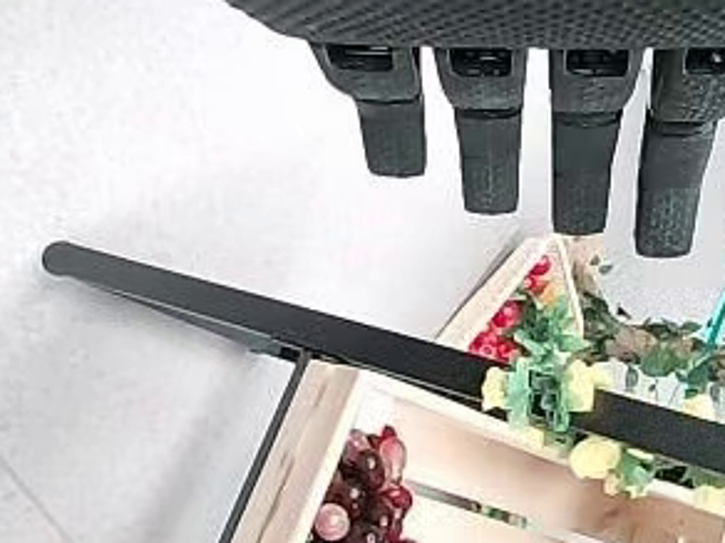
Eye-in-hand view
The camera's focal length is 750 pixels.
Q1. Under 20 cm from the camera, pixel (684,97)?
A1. Yes.

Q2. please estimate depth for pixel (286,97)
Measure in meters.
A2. Looks like 0.919 m.

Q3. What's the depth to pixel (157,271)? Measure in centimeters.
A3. 67.3 cm or so.

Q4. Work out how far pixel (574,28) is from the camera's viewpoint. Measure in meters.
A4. It's about 0.080 m away.

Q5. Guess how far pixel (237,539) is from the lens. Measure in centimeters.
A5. 49.9 cm from the camera.

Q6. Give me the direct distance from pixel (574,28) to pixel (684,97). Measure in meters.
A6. Roughly 0.047 m in a straight line.

